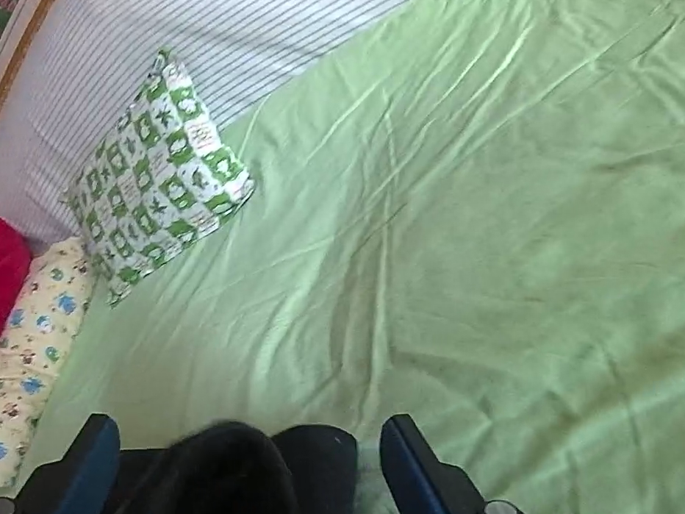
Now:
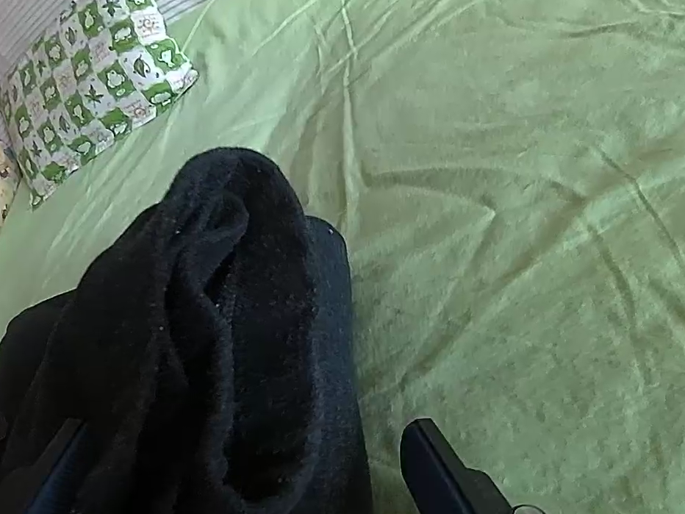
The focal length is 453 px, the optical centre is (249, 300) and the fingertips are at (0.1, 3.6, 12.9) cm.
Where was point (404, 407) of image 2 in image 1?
out of view
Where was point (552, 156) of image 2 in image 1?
[556, 357]
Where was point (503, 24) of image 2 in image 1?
[536, 153]
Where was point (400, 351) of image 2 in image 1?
out of view
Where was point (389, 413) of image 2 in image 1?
out of view
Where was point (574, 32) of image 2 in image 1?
[607, 164]
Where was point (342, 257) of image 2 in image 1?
[347, 459]
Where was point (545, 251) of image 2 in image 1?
[521, 479]
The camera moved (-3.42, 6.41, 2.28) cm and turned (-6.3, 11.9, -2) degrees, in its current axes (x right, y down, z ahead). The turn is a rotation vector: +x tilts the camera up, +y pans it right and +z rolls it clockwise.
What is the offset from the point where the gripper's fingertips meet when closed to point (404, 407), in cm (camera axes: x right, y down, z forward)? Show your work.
Same point in image 1: out of view, so can't triangulate
Estimated depth ≈ 13.5 cm
Right of the camera ≈ 4.9 cm
Down from the camera ≈ 3.4 cm
Offset = (right, down, depth) - fingertips = (4.9, 3.4, 13.5) - (0.1, 3.6, 12.9) = (4.8, -0.2, 0.6) cm
Would the fingertips close on that exact spot? maybe
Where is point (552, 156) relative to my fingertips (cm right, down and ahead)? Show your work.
Same point in image 1: (556, 357)
Lens distortion: too large to triangulate
Estimated depth ≈ 14.0 cm
Right of the camera ≈ 11.8 cm
Down from the camera ≈ -5.6 cm
Offset = (right, down, depth) - fingertips = (11.8, -5.6, 14.0) - (0.1, 3.6, 12.9) = (11.7, -9.2, 1.1) cm
Would the fingertips close on that exact spot? no
